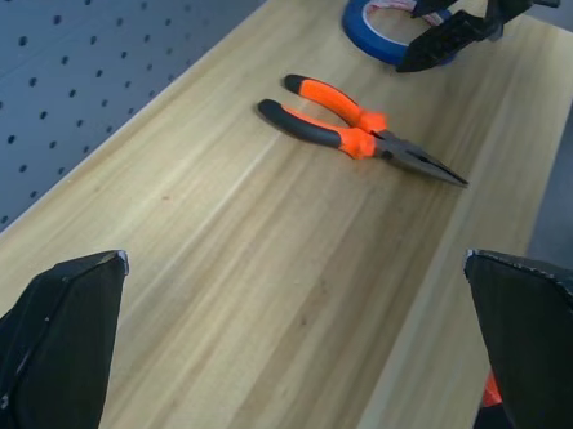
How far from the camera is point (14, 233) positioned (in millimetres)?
297

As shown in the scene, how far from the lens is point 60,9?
25.8 centimetres

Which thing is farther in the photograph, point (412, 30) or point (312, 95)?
point (412, 30)

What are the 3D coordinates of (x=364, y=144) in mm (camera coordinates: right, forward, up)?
(56, 378, 51)

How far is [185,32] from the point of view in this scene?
0.38m

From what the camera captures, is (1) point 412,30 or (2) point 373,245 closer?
(2) point 373,245

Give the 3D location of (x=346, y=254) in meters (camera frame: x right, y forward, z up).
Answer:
(0.038, 0.332, -0.026)

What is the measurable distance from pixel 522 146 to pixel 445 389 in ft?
0.75

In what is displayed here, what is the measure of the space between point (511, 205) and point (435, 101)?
4.54 inches

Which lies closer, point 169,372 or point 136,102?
point 169,372

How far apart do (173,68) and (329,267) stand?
0.20 m

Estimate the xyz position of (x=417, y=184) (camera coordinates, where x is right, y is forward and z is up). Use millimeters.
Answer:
(95, 379, 21)

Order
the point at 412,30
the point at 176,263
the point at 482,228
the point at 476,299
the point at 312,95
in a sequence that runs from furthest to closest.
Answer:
the point at 412,30
the point at 312,95
the point at 482,228
the point at 176,263
the point at 476,299

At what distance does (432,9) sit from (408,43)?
0.149 feet

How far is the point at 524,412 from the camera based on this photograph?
0.09 metres

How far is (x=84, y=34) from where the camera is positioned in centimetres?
28.3

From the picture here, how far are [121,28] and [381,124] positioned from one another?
19.8cm

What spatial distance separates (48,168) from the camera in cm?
30.9

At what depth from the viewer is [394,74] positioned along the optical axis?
45.6cm

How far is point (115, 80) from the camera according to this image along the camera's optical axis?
330 millimetres

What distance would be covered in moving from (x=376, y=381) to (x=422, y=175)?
167 millimetres

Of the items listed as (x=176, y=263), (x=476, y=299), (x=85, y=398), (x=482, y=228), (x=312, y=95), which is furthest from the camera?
(x=312, y=95)

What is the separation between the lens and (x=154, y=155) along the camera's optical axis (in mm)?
352
